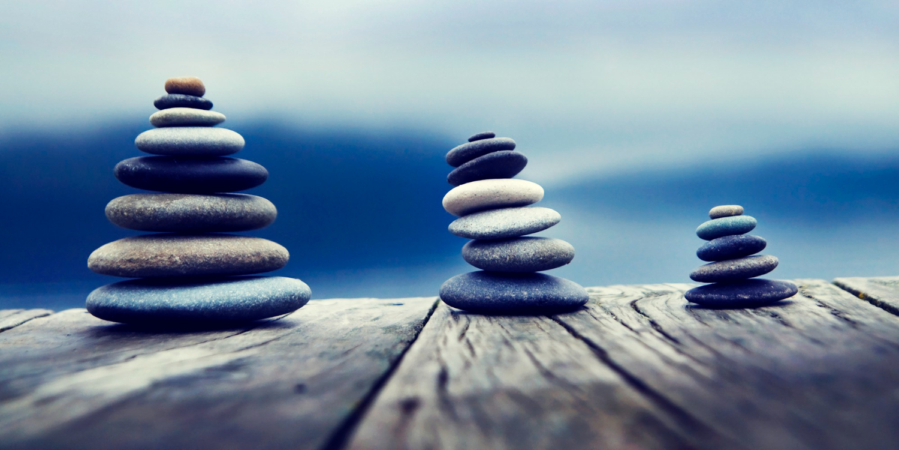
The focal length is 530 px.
> I need the length of the dark blue stone located at column 190, row 174.
11.0 centimeters
> Can you tell how far the dark blue stone located at column 190, row 174 is from the camera?
37.9 centimeters
> 40 centimeters: is the stacked pebble located at column 192, row 226 wider than that? Write 1 for yes and 0 for no.
0
> What is the distance between the camera and the stacked pebble located at column 192, row 226?
37.5 centimeters
> From end to end, how long is the small round stone located at column 198, row 300?
14.9 centimeters
